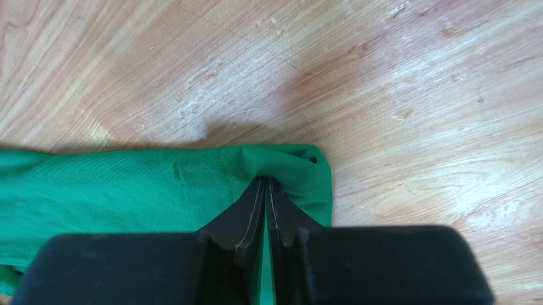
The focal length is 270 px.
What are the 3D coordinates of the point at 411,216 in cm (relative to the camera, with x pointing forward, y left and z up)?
(14.7, -7.8, -3.5)

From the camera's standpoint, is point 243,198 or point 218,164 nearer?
point 243,198

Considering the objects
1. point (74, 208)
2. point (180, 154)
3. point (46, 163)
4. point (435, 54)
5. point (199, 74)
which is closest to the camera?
point (435, 54)

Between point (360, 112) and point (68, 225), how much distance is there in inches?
9.09

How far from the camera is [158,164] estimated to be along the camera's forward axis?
0.516 ft

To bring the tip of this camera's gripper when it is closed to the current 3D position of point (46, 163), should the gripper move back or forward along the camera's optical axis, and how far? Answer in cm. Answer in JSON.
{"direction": "forward", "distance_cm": 2.6}

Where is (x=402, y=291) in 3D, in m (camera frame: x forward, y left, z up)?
(0.029, -0.015, -0.015)

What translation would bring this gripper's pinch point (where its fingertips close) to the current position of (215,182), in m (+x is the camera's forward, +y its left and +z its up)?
(0.006, 0.029, -0.001)

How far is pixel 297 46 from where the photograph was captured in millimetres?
112

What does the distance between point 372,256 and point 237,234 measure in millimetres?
47

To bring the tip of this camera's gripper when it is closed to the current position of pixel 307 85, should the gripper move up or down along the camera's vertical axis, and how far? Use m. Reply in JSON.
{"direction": "up", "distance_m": 0.046}

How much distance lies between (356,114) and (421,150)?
35 millimetres

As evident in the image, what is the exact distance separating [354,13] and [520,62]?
6.3cm

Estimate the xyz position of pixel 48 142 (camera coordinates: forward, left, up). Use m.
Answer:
(0.178, 0.144, 0.006)

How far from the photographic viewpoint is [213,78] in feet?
0.42

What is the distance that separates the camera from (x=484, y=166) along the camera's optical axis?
0.403 ft

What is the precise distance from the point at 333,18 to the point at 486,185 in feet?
0.34

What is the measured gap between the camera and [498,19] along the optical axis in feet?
0.30

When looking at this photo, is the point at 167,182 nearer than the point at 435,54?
No

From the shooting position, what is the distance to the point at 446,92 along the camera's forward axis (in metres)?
0.11

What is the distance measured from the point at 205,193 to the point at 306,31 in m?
0.11

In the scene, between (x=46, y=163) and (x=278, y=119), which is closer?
(x=278, y=119)

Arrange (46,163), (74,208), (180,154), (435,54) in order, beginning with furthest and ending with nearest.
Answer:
(74,208) → (46,163) → (180,154) → (435,54)

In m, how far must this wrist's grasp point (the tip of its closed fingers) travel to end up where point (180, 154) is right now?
0.05

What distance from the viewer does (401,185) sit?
13.8 centimetres

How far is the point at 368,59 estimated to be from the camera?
0.11 m

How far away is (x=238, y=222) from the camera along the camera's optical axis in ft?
0.28
